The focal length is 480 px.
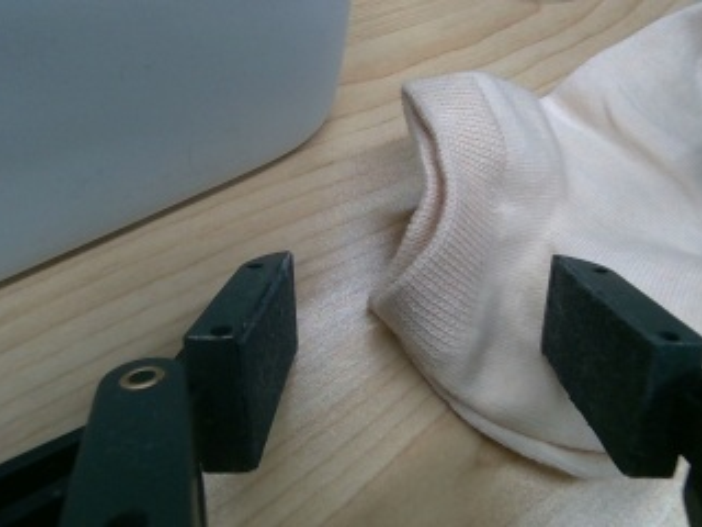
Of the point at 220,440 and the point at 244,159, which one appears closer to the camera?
the point at 220,440

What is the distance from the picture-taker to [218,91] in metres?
0.100

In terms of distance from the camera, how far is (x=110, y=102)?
87mm

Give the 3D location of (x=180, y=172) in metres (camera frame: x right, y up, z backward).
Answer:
(-0.039, 0.021, -0.113)

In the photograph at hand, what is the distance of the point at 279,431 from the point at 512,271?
59 millimetres

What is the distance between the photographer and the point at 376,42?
0.172 metres

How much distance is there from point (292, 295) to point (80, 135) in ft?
0.159

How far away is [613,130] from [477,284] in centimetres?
7.6

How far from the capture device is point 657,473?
66 mm

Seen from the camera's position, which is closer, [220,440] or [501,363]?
[220,440]

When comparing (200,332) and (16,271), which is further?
(16,271)

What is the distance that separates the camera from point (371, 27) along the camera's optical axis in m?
0.176

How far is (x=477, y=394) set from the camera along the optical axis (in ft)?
0.334

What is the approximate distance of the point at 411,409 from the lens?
103 mm

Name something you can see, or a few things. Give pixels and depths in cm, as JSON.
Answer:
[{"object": "pale sock", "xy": [613, 198], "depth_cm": 12.3}]

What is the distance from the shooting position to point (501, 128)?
111 mm

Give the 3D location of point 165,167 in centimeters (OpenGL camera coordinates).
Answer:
(-4.1, 2.1, -10.9)
